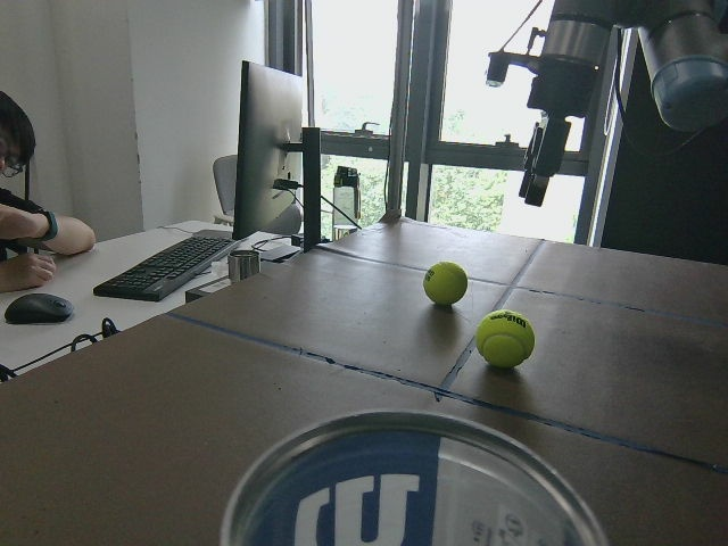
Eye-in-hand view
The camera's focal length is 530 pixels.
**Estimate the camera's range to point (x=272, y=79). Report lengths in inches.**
Roughly 41.0 in.

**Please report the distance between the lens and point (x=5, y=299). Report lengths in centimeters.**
Looks like 99.1 cm.

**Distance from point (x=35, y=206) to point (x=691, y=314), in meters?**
It's about 1.329 m.

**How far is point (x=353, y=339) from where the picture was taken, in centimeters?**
Maybe 68.3 cm.

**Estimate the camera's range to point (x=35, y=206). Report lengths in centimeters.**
Roughly 119.9 cm from the viewpoint.

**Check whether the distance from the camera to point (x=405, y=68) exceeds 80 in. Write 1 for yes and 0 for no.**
0

